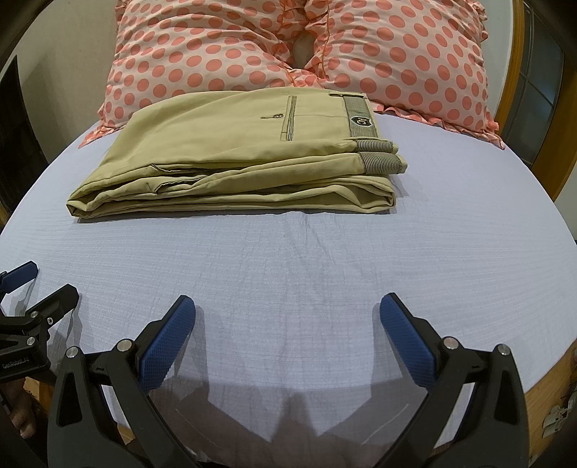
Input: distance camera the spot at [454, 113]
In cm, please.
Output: 27.5
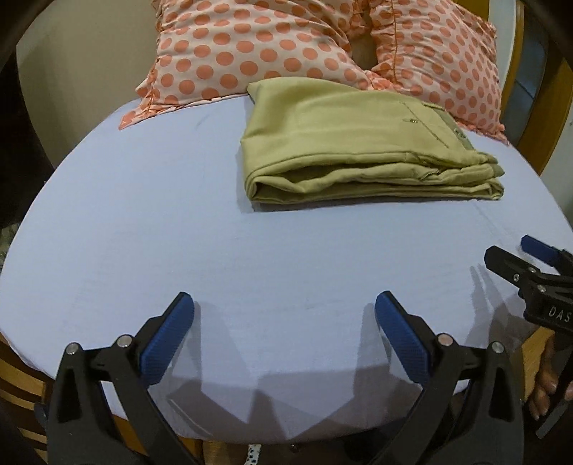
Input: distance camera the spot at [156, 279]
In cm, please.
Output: 12.0
